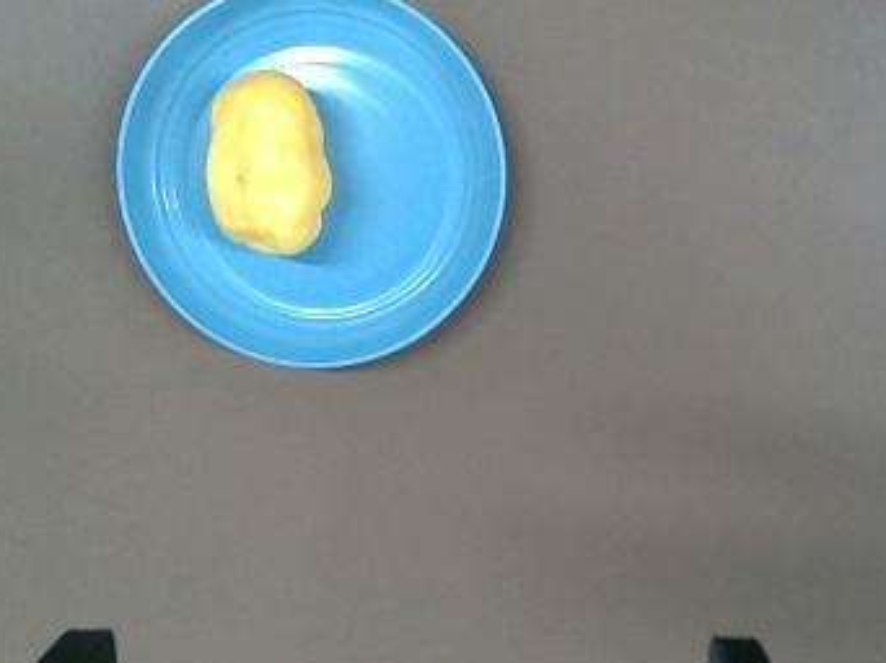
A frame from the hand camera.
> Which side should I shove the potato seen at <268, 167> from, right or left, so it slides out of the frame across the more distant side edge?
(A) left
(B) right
(A) left
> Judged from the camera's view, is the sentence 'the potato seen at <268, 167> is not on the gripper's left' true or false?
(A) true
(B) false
(B) false
